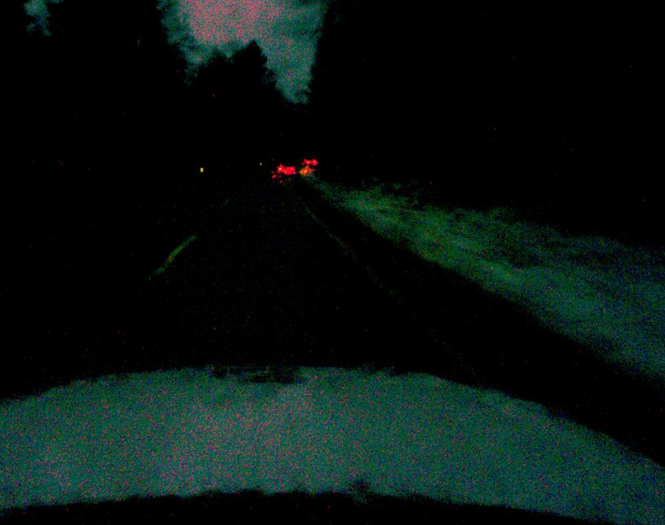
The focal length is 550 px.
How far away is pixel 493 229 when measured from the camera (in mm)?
11872

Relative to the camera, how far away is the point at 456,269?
25.4ft

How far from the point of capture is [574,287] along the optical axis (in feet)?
23.4

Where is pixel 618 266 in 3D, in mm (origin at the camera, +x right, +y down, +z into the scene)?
(3733, -28, 8070)

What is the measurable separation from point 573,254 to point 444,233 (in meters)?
3.56

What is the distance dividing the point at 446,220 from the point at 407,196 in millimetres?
5934

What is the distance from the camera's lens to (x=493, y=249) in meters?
10.0

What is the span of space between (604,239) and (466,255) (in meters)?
2.42

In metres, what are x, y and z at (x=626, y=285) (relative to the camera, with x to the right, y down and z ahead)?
(3.37, 0.20, 7.17)

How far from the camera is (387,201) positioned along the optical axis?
64.8 feet

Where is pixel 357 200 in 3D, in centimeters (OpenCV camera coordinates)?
(94, -232, 2086)

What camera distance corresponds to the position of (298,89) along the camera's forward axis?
2050 inches

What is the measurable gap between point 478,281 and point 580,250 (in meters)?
2.71

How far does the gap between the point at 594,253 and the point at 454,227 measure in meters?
4.28

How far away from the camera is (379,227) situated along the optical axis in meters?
12.3

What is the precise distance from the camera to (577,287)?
24.2 ft

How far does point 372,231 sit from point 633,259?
4.76 meters

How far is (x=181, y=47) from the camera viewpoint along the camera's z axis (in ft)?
180
